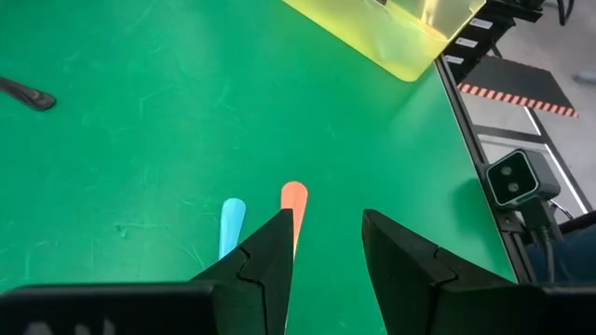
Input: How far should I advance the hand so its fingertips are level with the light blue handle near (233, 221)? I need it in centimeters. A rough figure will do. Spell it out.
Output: Ten centimetres
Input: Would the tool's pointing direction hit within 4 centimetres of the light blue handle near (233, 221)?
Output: Nope
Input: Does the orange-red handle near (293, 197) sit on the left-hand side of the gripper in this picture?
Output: Yep
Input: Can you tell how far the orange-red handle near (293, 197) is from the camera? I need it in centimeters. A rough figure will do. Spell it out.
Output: Twenty-five centimetres
